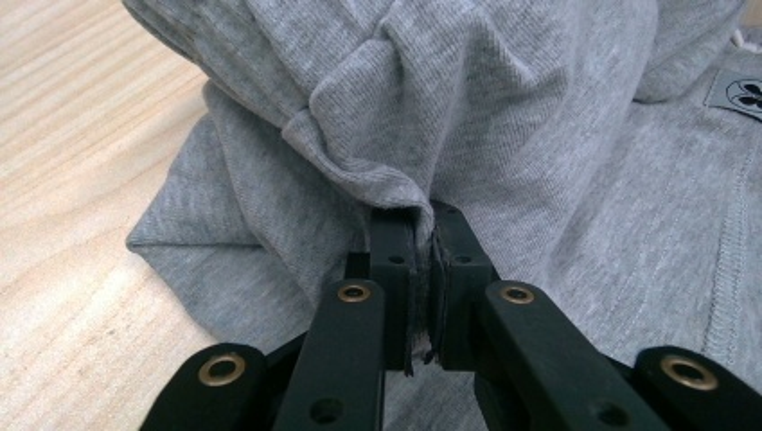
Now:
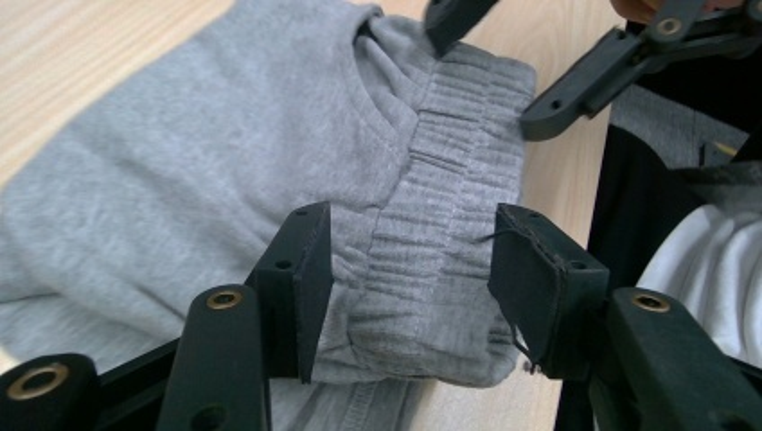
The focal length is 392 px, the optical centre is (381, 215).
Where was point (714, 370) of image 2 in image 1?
on the gripper
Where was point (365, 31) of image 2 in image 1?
out of view
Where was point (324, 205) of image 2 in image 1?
moved
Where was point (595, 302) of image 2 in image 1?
on the gripper
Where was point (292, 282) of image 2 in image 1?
on the gripper
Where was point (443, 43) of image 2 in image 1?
moved
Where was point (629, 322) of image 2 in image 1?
on the gripper
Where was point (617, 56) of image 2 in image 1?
moved
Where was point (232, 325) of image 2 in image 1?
on the gripper
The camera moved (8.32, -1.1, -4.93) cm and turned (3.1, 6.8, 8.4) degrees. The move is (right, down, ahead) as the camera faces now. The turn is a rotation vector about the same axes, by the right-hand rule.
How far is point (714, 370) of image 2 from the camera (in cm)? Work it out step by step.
Same point in image 1: it moves with the camera, so can't triangulate
Depth by eye: about 5.3 cm
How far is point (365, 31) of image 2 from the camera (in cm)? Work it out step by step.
Same point in image 1: out of view, so can't triangulate
Depth by eye: about 19.4 cm
